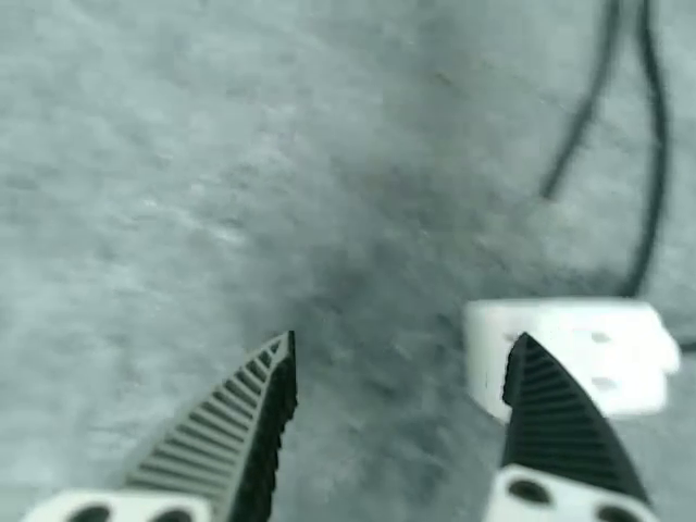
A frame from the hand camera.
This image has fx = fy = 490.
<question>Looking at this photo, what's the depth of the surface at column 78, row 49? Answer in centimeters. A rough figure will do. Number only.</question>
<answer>14</answer>
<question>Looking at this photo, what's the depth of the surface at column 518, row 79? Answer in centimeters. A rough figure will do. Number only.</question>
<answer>16</answer>
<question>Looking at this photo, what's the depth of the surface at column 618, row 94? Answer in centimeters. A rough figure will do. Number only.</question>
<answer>16</answer>
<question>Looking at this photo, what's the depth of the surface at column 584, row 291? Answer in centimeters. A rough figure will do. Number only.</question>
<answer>16</answer>
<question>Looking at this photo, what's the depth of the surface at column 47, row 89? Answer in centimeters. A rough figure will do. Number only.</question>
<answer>14</answer>
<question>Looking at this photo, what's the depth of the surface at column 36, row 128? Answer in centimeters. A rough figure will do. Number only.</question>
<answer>14</answer>
